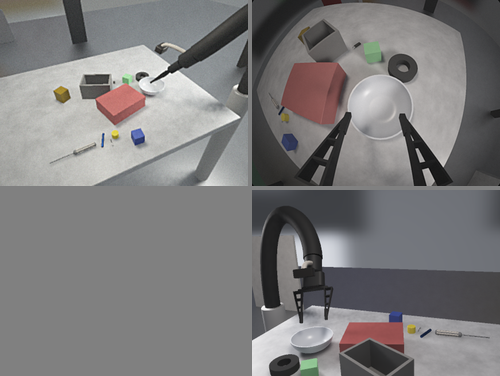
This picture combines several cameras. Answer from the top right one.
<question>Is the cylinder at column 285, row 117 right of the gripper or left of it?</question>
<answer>left</answer>
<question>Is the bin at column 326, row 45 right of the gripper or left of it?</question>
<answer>left</answer>
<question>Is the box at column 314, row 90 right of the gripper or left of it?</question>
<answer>left</answer>
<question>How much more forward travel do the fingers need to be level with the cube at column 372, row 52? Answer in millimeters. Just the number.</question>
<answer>117</answer>
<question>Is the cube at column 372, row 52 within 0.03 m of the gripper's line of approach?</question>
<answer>no</answer>
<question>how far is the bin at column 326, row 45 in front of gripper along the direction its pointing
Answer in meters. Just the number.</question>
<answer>0.12</answer>
